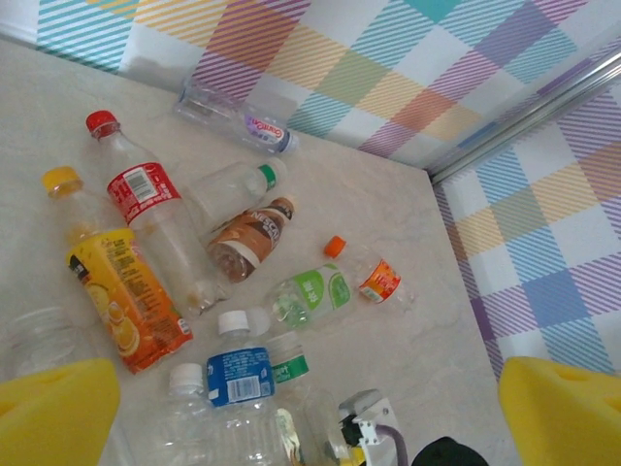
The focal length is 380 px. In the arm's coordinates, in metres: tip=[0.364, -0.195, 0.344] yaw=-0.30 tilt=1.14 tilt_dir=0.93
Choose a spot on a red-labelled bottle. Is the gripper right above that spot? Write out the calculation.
Red-labelled bottle: at (147, 199)
Going straight down, the gripper lands at: (78, 449)
Offset right in the image: about -0.010 m (measured parallel to the ground, though from here the point appears right of the landing spot)
Offset up in the image: about 0.214 m
Image right, in the arm's axes = (cos(yaw), sin(yaw)) = (cos(-0.30), sin(-0.30)) = (0.955, -0.296)
Image up, in the arm's axes = (-sin(yaw), cos(yaw)) = (0.296, 0.955)
Move = offset right * image right + offset up * image up = -0.010 * (0.955, -0.296) + 0.214 * (0.296, 0.955) = (0.054, 0.207) m
Goal = tip + move = (0.364, -0.195) + (0.054, 0.207) = (0.418, 0.012) m
Distance to move = sqrt(0.054^2 + 0.207^2) = 0.214 m
Lined up (within 0.02 m)? 0.214 >= 0.02, so no
